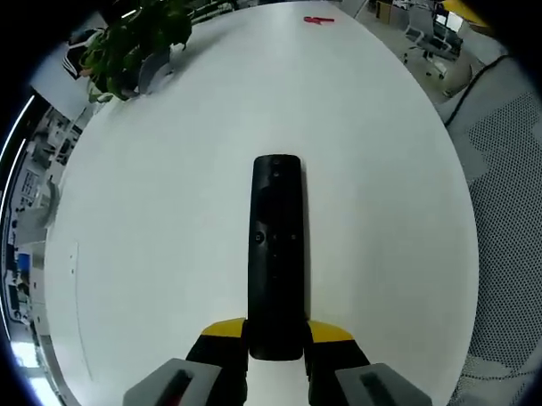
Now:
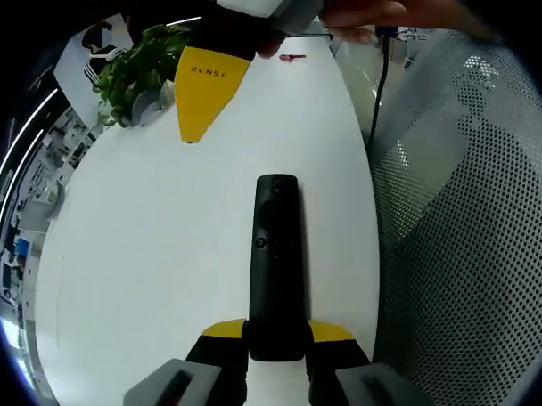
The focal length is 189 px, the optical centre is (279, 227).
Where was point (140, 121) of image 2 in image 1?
[147, 88]
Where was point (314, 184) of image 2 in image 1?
[427, 167]
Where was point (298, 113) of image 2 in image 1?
[375, 83]
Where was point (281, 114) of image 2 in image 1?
[358, 80]
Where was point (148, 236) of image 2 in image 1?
[230, 233]
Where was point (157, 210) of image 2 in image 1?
[234, 194]
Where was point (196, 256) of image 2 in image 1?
[333, 254]
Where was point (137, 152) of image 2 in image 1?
[157, 122]
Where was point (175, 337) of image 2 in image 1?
hidden
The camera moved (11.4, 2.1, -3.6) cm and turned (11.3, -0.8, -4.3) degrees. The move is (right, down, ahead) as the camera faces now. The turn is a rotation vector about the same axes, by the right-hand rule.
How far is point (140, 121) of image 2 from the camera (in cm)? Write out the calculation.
In image 1: (147, 88)
Lens distortion: too large to triangulate
Estimated depth ≈ 33.5 cm
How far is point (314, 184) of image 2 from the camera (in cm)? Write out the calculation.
In image 1: (427, 167)
Lens distortion: too large to triangulate
Estimated depth ≈ 17.4 cm
